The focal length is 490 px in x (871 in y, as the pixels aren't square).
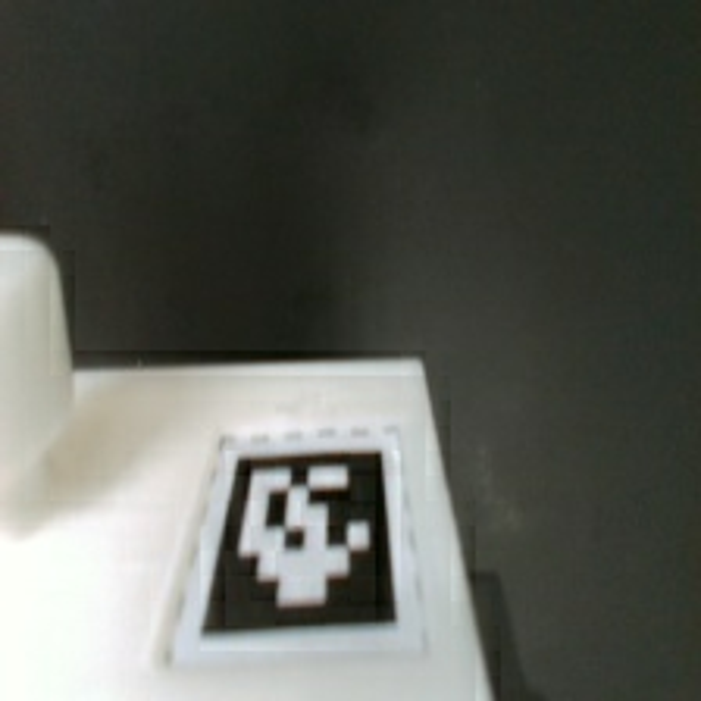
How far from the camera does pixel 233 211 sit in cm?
12.6

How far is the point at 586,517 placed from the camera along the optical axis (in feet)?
0.500

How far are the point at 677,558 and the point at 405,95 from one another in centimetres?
12.1

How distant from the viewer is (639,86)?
0.124 metres

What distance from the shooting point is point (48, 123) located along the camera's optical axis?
11.9 cm

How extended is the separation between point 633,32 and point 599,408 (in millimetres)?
58

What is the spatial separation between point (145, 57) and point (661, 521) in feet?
0.539

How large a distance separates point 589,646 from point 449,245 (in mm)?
94

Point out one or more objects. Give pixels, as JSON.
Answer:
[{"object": "black-and-white tag", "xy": [305, 539]}]

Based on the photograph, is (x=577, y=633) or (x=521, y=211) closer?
(x=521, y=211)

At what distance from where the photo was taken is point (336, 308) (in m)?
0.133

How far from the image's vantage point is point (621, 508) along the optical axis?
15.2 cm

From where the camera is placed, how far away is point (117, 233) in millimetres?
126

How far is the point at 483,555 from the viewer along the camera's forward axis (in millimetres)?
154

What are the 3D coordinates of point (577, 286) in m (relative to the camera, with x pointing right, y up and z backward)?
(0.060, 0.009, -0.135)

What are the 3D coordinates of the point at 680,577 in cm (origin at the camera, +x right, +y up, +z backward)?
(10.5, -4.2, -15.9)

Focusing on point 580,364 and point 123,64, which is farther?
point 580,364
